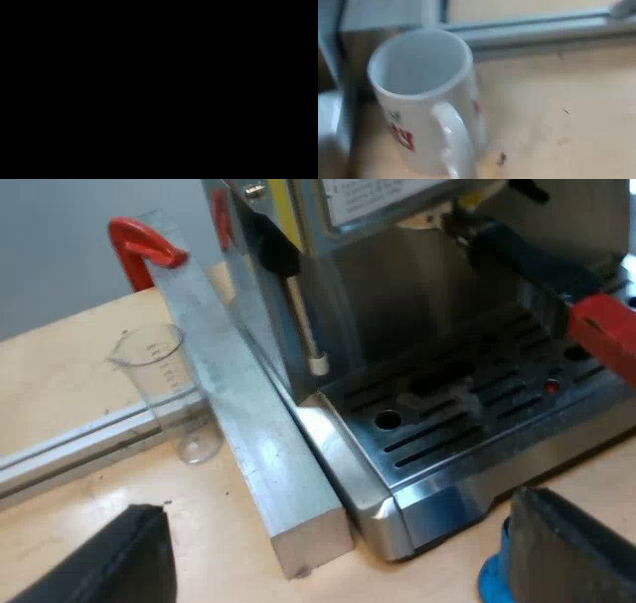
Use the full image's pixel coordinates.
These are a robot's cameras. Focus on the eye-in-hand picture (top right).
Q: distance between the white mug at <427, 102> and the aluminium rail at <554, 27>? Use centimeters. 19.5 cm.
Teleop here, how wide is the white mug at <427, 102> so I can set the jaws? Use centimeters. 7.7 cm.
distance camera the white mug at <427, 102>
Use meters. 0.416 m.
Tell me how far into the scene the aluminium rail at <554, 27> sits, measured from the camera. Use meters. 0.557 m.
